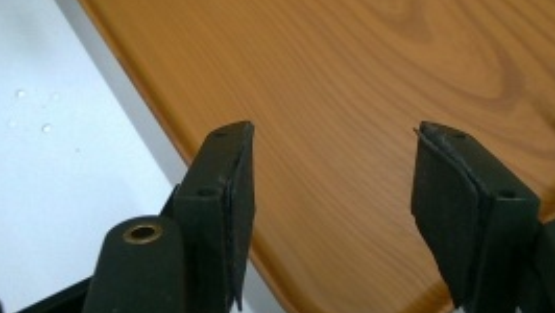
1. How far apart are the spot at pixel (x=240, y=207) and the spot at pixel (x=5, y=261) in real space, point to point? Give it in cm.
Looks like 11.9 cm.
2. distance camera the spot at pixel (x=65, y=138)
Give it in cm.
Depth: 18.2 cm.
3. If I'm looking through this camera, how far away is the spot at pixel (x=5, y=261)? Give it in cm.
It's 16.1 cm away.
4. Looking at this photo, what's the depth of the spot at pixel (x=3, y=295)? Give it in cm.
Estimated at 15.6 cm.
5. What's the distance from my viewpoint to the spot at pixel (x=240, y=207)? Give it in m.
About 0.084 m.
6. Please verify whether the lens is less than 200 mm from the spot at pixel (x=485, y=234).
yep
